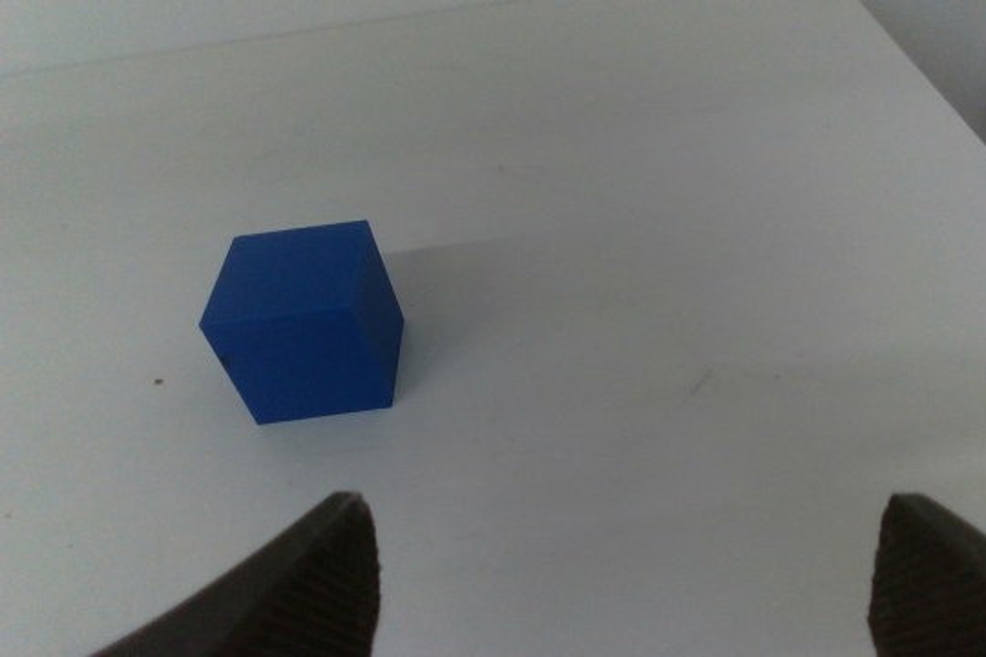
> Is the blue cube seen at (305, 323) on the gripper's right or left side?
Confirmed: left.
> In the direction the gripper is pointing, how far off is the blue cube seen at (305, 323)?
Close to 6.3 inches.
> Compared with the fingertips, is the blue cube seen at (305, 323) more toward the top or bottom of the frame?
The blue cube seen at (305, 323) is closer to the top edge than the fingertips.
